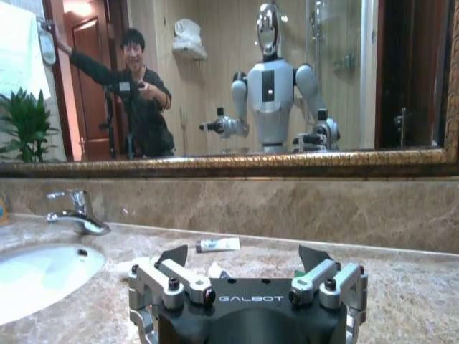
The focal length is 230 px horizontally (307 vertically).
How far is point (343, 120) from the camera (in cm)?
267.2
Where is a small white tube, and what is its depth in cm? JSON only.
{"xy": [226, 244], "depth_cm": 62.3}
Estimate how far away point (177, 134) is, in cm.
255.3
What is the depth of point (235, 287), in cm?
12.9
